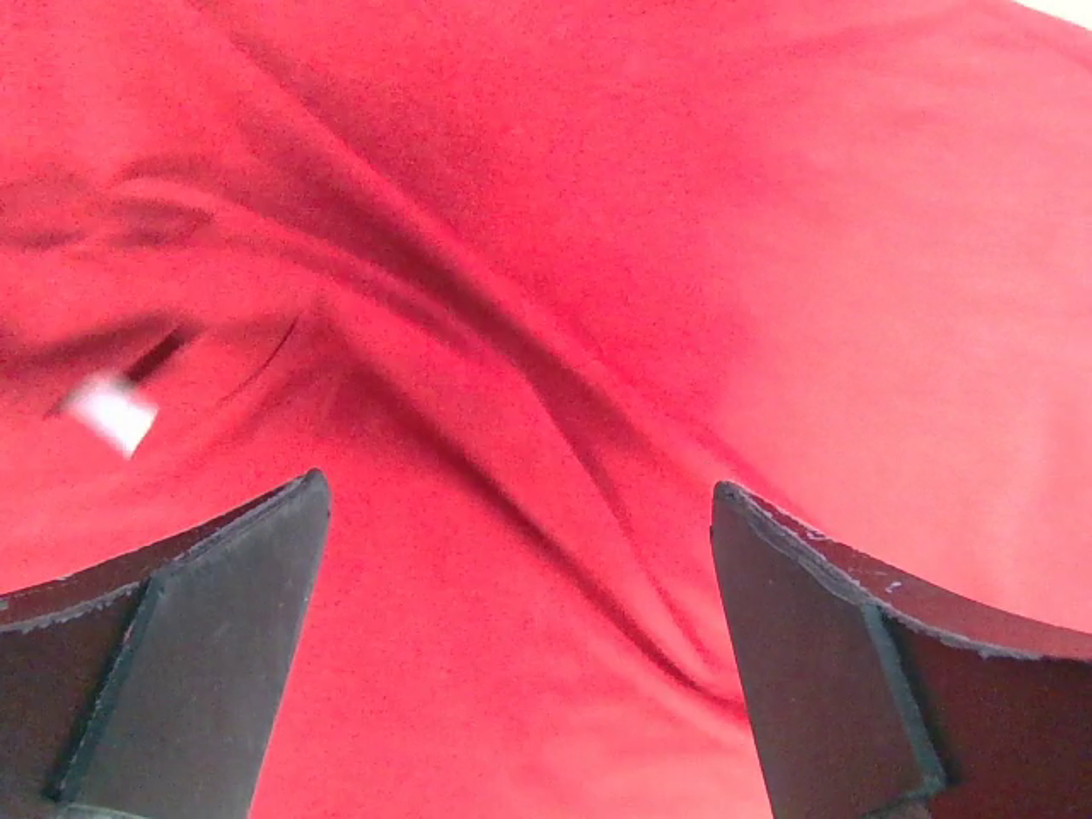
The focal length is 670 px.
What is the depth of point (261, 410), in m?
0.190
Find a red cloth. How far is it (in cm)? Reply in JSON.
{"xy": [533, 268], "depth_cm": 20.0}
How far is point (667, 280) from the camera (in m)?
0.214
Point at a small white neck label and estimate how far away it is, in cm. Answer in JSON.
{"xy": [108, 405], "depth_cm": 17.8}
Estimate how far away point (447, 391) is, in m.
0.205
